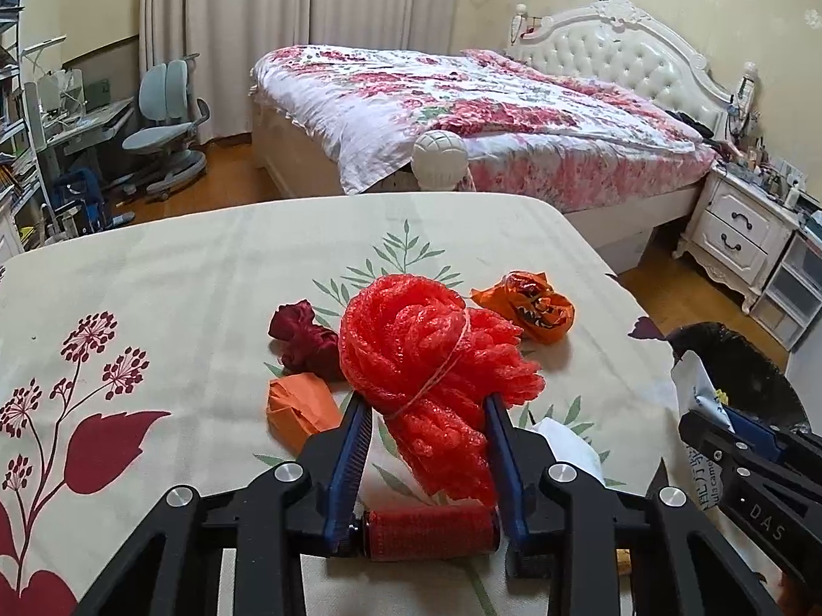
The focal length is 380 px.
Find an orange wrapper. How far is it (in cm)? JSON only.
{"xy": [522, 298], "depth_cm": 21.3}
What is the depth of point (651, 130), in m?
1.102
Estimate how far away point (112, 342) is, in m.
0.193
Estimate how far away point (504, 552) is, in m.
0.136
